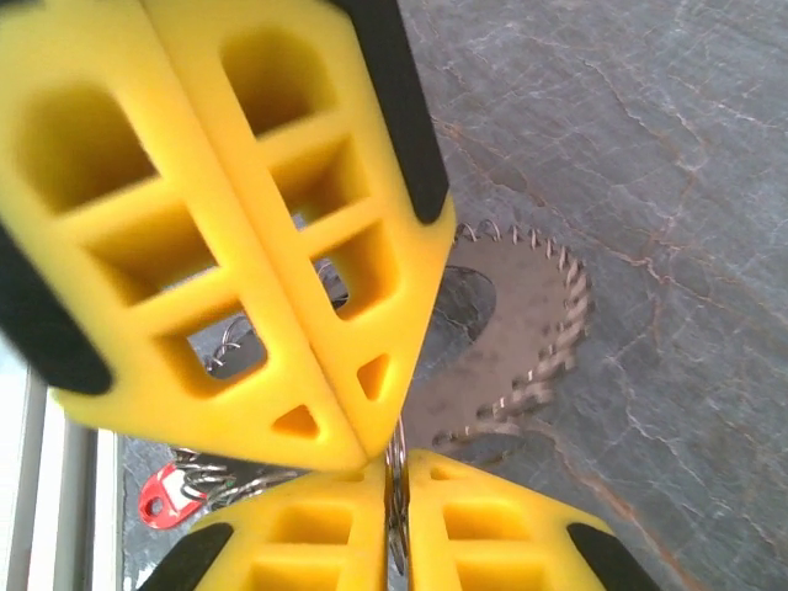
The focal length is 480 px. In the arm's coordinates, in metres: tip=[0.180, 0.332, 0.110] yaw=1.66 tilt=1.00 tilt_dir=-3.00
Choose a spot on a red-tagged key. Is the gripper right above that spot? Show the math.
Red-tagged key: at (160, 495)
Where the gripper would land: (400, 472)
Gap right in the image ≈ -0.101 m
Gap up in the image ≈ 0.010 m (as if seen from straight overhead; perspective puts the point's pixel below the landing spot)
Image right, in the arm's axes = (cos(yaw), sin(yaw)) = (cos(1.66), sin(1.66)) = (-0.089, 0.996)
Image up, in the arm's axes = (-sin(yaw), cos(yaw)) = (-0.996, -0.089)
Move = gap right × image right + gap up × image up = -0.101 × (-0.089, 0.996) + 0.010 × (-0.996, -0.089) = (-0.001, -0.101) m
New position = tip + move = (0.180, 0.332) + (-0.001, -0.101) = (0.179, 0.231) m
Length of the move = √((-0.001)² + (-0.101)²) = 0.101 m
Lined up (within 0.02 m)? 0.101 ≥ 0.02, so no
